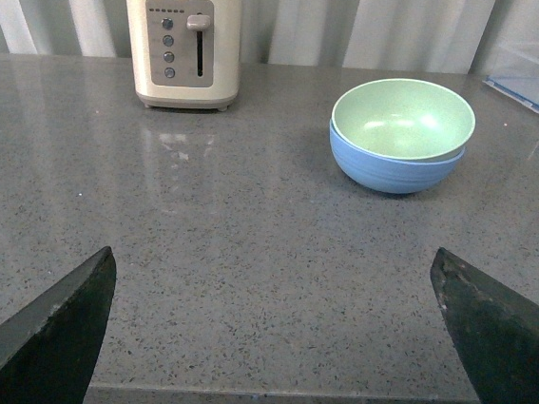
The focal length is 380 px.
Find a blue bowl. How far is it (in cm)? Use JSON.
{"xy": [385, 175], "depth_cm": 35.4}
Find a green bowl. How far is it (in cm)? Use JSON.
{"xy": [402, 119], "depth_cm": 43.5}
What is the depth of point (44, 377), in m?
0.069
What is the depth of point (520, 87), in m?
0.678
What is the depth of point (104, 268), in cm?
9.1
